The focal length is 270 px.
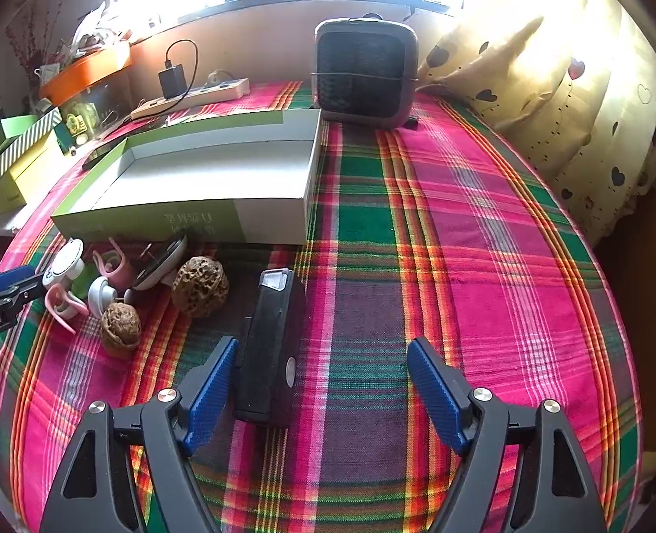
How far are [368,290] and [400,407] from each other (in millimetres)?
64

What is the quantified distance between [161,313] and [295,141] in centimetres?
19.8

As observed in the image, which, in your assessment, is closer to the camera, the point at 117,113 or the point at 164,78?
the point at 164,78

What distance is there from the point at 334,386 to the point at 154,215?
0.145m

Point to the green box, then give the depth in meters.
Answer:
(185, 222), 0.144 meters

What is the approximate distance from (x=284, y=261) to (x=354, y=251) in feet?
0.138

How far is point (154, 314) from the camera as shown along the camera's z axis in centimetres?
12.9

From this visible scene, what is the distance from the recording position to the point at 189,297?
0.113m

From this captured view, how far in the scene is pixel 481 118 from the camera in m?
0.369

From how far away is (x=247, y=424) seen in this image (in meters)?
0.098

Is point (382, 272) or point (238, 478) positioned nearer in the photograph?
point (238, 478)

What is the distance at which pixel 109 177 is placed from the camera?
0.212 meters

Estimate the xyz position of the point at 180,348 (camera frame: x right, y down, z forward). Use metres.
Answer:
(-0.076, 0.042, 0.118)

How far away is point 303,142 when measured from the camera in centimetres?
24.1

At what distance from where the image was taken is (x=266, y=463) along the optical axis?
0.087 m

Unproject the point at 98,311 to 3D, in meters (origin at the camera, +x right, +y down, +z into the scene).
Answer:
(-0.134, 0.026, 0.111)

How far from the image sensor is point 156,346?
0.117 m
